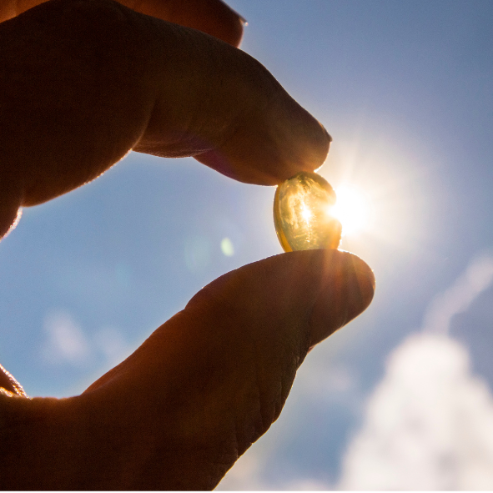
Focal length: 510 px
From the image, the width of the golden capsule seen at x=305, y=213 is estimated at 1.0cm.
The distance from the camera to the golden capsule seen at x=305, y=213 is 8.2cm.
